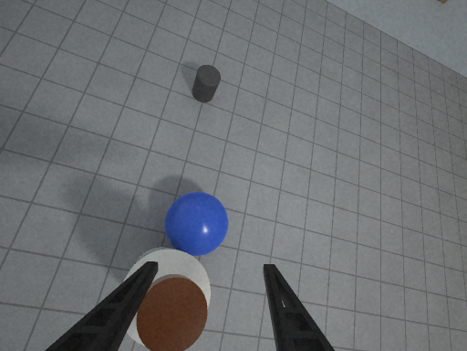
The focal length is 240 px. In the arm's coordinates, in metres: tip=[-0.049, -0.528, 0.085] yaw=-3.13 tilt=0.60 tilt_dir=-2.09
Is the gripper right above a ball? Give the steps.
Ball: at (196, 223)
Spot straight below the gripper: (192, 260)
Gap right in the image ~ 0.008 m
Gap up in the image ~ 0.025 m
Image right, in the arm's axes = (cos(yaw), sin(yaw)) = (cos(-3.13), sin(-3.13)) = (-1.000, -0.012)
Image up, in the arm's axes = (-sin(yaw), cos(yaw)) = (0.012, -1.000)
Move = gap right * image right + gap up * image up = 0.008 * (-1.000, -0.012) + 0.025 * (0.012, -1.000) = (-0.008, -0.025) m
Goal = tip + move = (-0.049, -0.528) + (-0.008, -0.025) = (-0.057, -0.553) m
Distance to move = sqrt((-0.008)**2 + (-0.025)**2) = 0.026 m
Lined up (within 0.02 m)? 0.026 >= 0.02, so no
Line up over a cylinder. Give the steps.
Cylinder: at (205, 83)
Spot straight below the gripper: (192, 260)
Gap right in the image ~ 0.013 m
Gap up in the image ~ 0.169 m
Image right, in the arm's axes = (cos(yaw), sin(yaw)) = (cos(-3.13), sin(-3.13)) = (-1.000, -0.012)
Image up, in the arm's axes = (-sin(yaw), cos(yaw)) = (0.012, -1.000)
Move = gap right * image right + gap up * image up = 0.013 * (-1.000, -0.012) + 0.169 * (0.012, -1.000) = (-0.011, -0.169) m
Goal = tip + move = (-0.049, -0.528) + (-0.011, -0.169) = (-0.060, -0.697) m
Distance to move = sqrt((-0.011)**2 + (-0.169)**2) = 0.169 m
Lined up before the move (within 0.02 m)? 0.169 >= 0.02, so no
